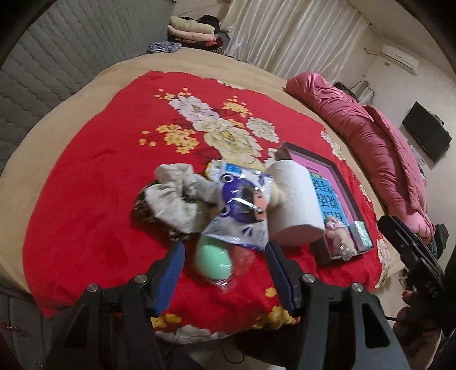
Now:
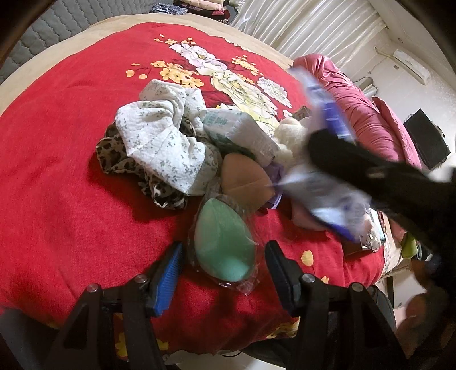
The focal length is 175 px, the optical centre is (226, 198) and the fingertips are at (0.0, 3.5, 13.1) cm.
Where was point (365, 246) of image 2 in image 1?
[337, 256]
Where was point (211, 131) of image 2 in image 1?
[200, 193]
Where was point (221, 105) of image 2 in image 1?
[211, 161]
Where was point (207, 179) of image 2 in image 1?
[201, 223]
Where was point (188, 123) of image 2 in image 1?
[185, 191]
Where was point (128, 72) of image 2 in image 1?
[140, 141]
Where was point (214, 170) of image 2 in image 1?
[203, 218]
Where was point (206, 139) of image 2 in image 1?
[197, 199]
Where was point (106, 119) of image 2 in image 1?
[134, 186]
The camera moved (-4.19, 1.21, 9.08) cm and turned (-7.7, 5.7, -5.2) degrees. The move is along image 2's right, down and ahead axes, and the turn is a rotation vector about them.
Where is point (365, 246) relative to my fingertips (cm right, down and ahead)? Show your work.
Match in image 1: (337, 256)
Lens distortion: too large to triangulate
Depth: about 19.2 cm
Right of the camera: about 20.7 cm
Down from the camera: about 7.1 cm
Offset = (right, down, depth) - fingertips = (20.7, 7.1, 19.2) - (0.0, 3.5, 13.1) = (20.7, 3.6, 6.1) cm
Would closing now pinch that exact spot? no
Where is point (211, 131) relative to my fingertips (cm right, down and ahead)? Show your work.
Match in image 1: (200, 193)
Lens distortion: too large to triangulate
Depth: about 11.4 cm
Right of the camera: about -1.0 cm
Down from the camera: about -4.7 cm
Offset = (right, down, depth) - fingertips = (-1.0, -4.7, 11.4) - (0.0, 3.5, 13.1) = (-1.0, -8.2, -1.7) cm
Would closing now pinch that exact spot? no
